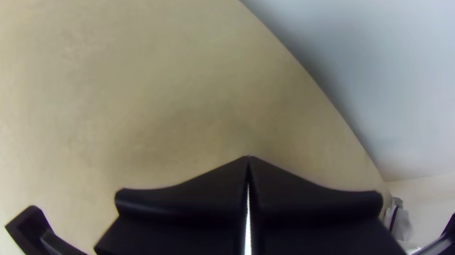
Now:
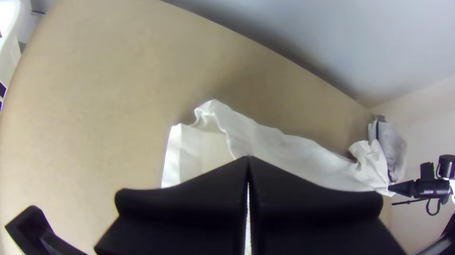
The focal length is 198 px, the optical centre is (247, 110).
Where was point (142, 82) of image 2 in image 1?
[133, 107]
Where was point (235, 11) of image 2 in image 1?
[294, 36]
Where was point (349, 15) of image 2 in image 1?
[414, 84]
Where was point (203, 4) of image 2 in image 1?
[258, 15]
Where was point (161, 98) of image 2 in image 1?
[162, 152]
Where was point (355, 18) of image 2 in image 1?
[417, 89]
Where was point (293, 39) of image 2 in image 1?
[343, 92]
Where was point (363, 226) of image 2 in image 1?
on the gripper
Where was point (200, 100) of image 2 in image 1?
hidden
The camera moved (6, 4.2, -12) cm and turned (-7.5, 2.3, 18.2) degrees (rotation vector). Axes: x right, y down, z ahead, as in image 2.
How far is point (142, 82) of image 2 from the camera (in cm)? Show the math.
Match in image 1: (133, 107)
Lens distortion: too large to triangulate
Estimated depth ≈ 22.2 cm
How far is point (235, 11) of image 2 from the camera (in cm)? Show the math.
Match in image 1: (294, 36)
Lens distortion: too large to triangulate
Estimated depth ≈ 52.2 cm
